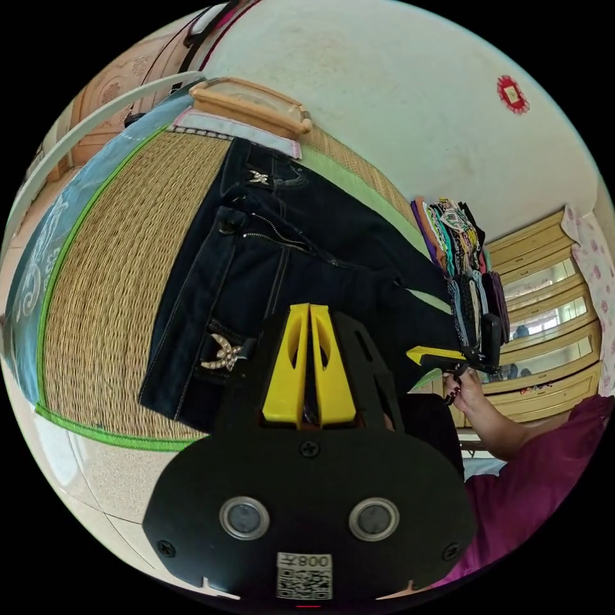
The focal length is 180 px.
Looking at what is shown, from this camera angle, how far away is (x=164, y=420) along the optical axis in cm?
15.4

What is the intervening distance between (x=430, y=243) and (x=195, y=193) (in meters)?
1.31

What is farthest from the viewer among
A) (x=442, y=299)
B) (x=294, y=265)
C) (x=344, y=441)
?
(x=442, y=299)

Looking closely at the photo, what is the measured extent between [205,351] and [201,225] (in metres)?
0.20

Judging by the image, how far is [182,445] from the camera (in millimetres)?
155

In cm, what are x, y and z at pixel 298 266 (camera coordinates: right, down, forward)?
(-2.1, -7.1, 27.5)

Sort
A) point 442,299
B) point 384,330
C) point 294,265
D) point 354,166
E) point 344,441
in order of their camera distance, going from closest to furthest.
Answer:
1. point 344,441
2. point 294,265
3. point 384,330
4. point 354,166
5. point 442,299

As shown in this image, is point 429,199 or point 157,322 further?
point 429,199

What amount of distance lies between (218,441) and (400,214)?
114.2 centimetres

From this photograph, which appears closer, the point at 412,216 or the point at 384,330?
the point at 384,330

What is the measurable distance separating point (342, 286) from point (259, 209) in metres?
0.21

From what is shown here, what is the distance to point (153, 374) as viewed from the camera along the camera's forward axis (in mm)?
132

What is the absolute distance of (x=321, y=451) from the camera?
4.7 cm

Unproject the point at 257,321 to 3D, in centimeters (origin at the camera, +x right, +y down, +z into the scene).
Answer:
(-6.6, 1.1, 21.8)

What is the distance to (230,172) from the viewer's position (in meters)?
0.27

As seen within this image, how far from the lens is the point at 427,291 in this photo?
29.97 inches

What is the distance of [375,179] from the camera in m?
0.81

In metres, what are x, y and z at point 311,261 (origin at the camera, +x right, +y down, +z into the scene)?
(-0.001, -0.086, 0.294)

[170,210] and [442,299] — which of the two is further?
[442,299]

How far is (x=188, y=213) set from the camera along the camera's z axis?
23.3 centimetres

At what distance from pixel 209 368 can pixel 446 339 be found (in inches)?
40.47

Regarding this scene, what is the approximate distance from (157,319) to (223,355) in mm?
102

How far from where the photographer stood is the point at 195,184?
24.8 cm
